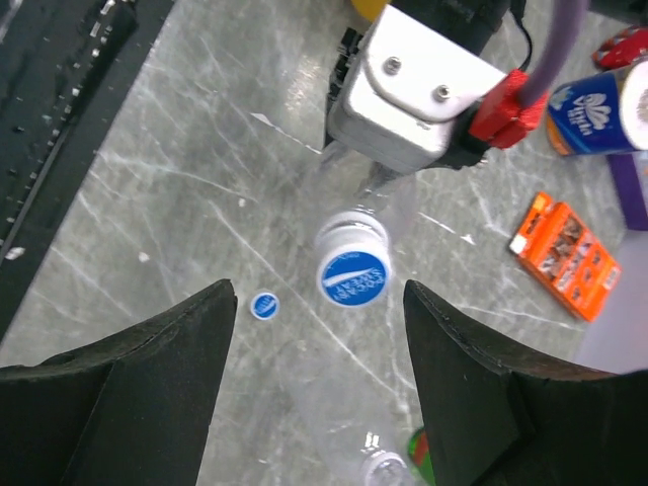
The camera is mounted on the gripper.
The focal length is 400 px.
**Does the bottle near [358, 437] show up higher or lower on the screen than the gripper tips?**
Lower

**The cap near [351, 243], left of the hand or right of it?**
Right

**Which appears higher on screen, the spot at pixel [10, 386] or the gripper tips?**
The gripper tips

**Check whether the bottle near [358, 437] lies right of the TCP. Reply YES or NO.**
YES

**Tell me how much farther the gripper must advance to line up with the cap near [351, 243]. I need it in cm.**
1.2 cm

